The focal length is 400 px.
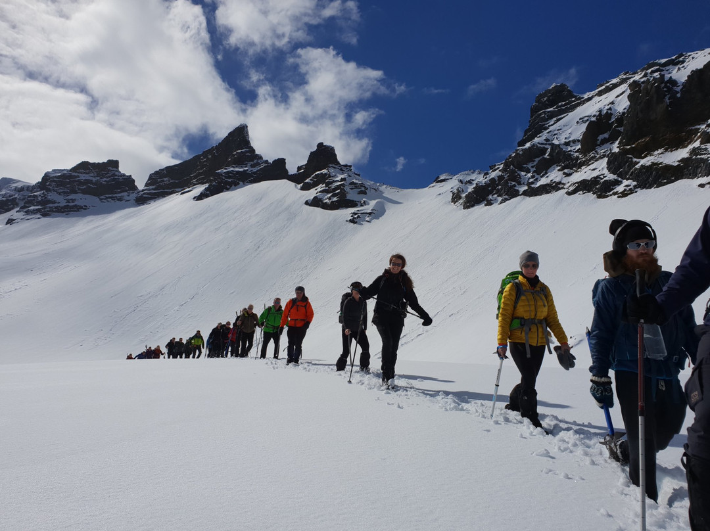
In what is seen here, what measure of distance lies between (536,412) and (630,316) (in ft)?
7.72

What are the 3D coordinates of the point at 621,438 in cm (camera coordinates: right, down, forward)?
(201, 130, 303)

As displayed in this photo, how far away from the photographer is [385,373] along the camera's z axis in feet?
19.7

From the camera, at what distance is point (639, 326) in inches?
94.9

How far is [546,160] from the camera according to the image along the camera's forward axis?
45594 millimetres

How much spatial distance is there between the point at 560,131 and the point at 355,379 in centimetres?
5209

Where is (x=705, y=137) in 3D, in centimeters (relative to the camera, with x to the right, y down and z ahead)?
(2787, -1021, 3194)

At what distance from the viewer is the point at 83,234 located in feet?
255

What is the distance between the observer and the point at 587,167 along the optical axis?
3981 cm

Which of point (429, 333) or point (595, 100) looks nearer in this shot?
point (429, 333)

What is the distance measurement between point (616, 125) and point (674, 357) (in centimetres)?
4838

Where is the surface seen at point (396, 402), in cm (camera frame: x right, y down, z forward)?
(47, 156, 457)

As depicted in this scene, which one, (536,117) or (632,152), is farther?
(536,117)

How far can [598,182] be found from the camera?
36719 mm

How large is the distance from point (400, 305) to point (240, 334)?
11.1 metres

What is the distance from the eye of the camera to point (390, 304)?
615cm

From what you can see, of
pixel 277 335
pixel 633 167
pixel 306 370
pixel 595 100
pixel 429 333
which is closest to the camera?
pixel 306 370

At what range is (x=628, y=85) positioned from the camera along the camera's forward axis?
44469mm

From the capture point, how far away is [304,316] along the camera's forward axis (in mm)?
9883

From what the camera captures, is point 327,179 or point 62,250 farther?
point 327,179

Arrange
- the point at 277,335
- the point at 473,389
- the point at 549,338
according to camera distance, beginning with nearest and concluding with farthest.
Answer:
the point at 549,338 < the point at 473,389 < the point at 277,335

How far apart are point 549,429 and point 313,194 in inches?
2862

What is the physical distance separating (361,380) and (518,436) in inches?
137
